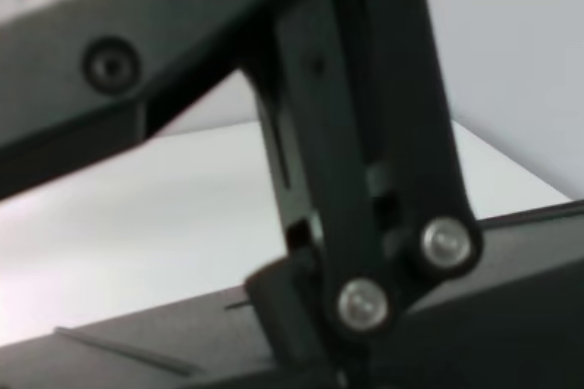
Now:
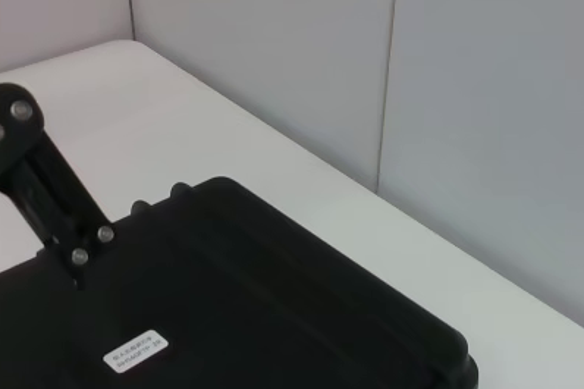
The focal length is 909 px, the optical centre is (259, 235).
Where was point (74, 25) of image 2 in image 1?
hidden
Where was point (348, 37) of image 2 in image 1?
out of view
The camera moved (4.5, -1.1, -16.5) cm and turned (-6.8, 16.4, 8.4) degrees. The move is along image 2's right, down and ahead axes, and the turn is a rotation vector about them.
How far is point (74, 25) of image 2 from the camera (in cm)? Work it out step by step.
Same point in image 1: hidden, so can't triangulate
Estimated depth ≈ 103.1 cm
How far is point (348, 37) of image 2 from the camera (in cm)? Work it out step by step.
Same point in image 1: out of view, so can't triangulate
Estimated depth ≈ 72.7 cm
